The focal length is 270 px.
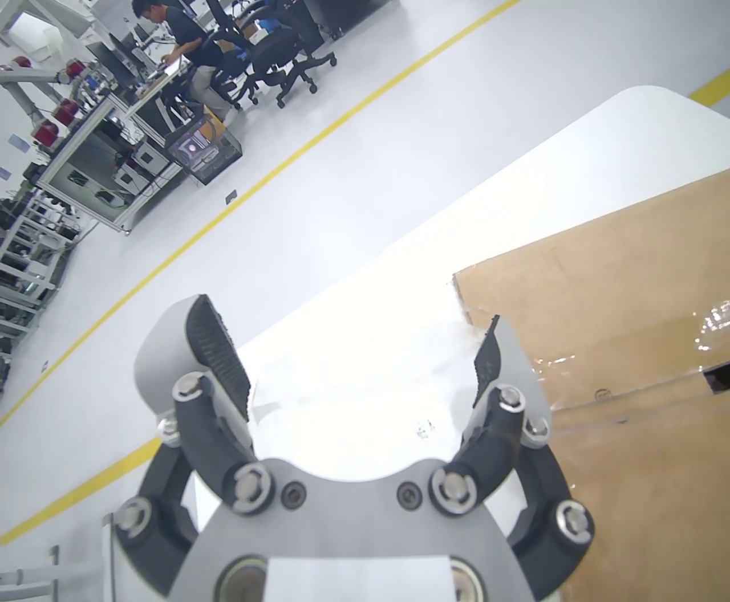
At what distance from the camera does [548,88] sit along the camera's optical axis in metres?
1.222

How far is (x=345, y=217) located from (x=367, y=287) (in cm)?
111.7

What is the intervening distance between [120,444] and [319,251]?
1.656m

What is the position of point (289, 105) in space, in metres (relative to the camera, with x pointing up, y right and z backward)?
(1.829, -0.608, -2.435)

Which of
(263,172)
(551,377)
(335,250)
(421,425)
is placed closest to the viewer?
(551,377)

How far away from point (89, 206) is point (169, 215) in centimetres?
90.0

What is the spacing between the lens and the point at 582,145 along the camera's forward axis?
1.262ft

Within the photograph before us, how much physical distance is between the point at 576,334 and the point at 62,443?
301.8 cm

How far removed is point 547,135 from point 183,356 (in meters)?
1.562

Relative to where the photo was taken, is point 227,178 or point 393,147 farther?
point 227,178

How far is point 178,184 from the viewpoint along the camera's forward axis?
2.803 metres

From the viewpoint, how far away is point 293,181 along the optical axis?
1858 millimetres

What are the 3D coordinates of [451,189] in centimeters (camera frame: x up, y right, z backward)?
(52.9, 44.4, -124.6)

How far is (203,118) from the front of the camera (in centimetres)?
217.1

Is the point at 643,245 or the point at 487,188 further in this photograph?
the point at 487,188

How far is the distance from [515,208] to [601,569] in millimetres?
407

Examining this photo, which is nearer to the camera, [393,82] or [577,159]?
[577,159]

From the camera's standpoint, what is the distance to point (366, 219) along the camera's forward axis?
1412 mm

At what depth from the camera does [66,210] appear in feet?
11.047

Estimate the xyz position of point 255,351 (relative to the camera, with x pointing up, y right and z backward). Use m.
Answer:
(-0.091, -0.190, -0.518)

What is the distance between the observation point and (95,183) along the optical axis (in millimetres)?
2532

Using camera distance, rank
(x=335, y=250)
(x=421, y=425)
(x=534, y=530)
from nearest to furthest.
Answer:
(x=534, y=530) → (x=421, y=425) → (x=335, y=250)

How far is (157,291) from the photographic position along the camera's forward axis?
6.771ft
